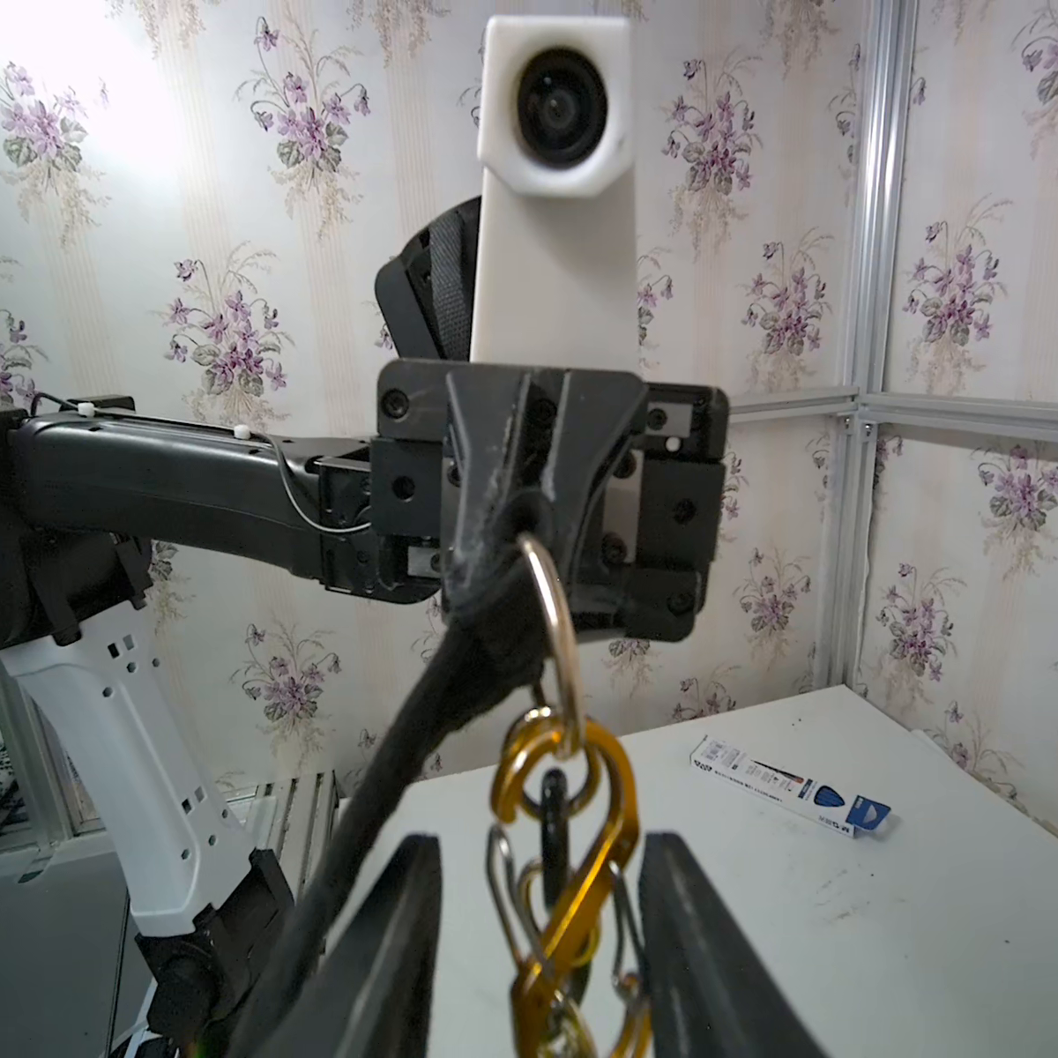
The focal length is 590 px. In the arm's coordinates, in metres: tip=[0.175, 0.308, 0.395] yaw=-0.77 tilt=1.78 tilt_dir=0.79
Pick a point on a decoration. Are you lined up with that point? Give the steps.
Decoration: at (564, 825)
Spot straight below the gripper: (533, 864)
Offset right in the image ~ 0.006 m
Offset up in the image ~ 0.006 m
Image right, in the arm's axes = (cos(yaw), sin(yaw)) = (cos(-0.77), sin(-0.77)) = (0.718, -0.696)
Image up, in the arm's axes = (-sin(yaw), cos(yaw)) = (0.696, 0.718)
Move = offset right * image right + offset up * image up = 0.006 * (0.718, -0.696) + 0.006 * (0.696, 0.718) = (0.008, 0.000) m
Goal = tip + move = (0.175, 0.308) + (0.008, 0.000) = (0.183, 0.308) m
Length of the move = sqrt(0.008**2 + 0.000**2) = 0.008 m
Lined up (within 0.02 m)? 0.008 < 0.02, so yes
